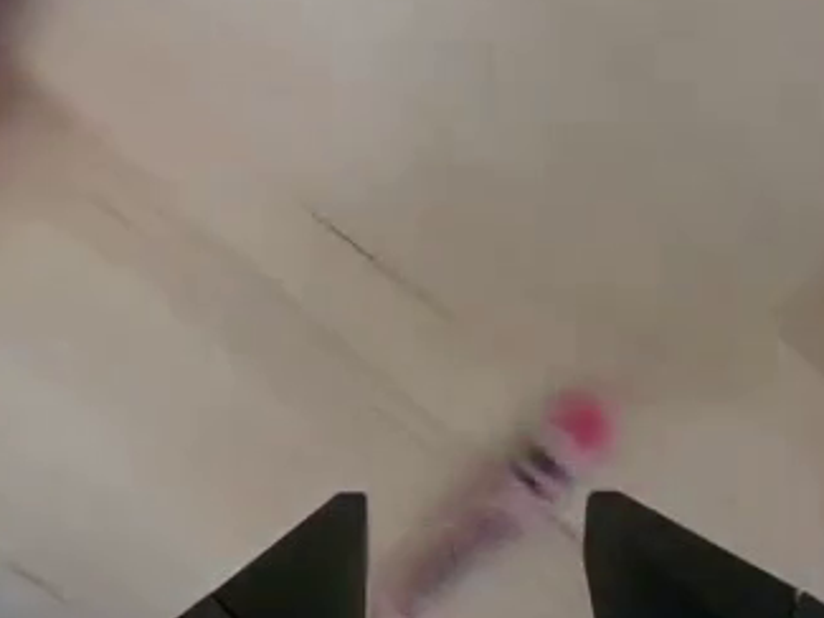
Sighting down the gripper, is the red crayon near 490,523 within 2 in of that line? Yep
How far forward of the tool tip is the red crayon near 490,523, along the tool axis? Still 28 mm.
